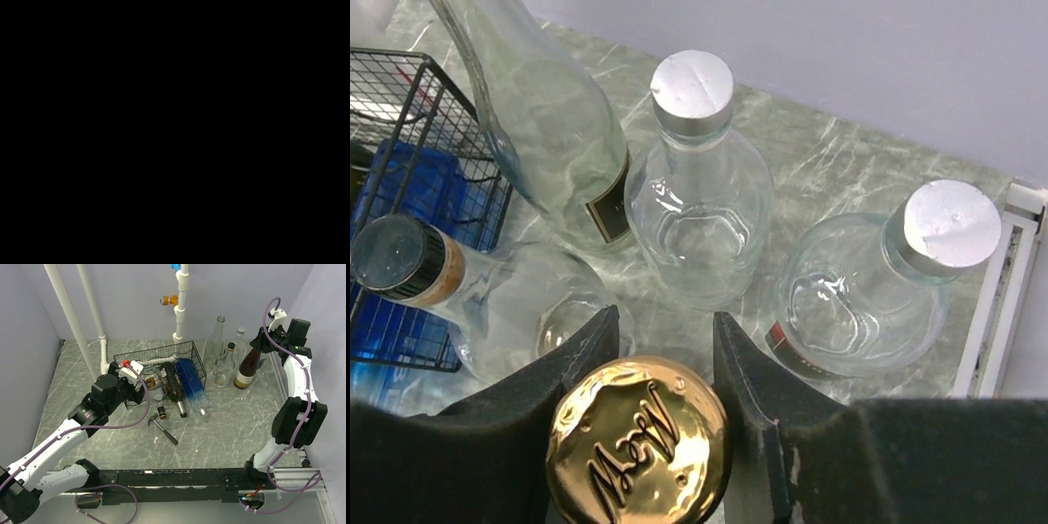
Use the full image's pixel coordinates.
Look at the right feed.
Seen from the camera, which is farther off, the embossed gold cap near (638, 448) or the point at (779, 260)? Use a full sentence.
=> Out of the embossed gold cap near (638, 448) and the point at (779, 260), the one further from the camera is the point at (779, 260).
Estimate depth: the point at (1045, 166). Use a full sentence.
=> The camera is separated from the point at (1045, 166) by 16.0 in.
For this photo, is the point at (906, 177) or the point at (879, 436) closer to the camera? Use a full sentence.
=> Measured from the camera, the closer of the point at (906, 177) and the point at (879, 436) is the point at (879, 436).
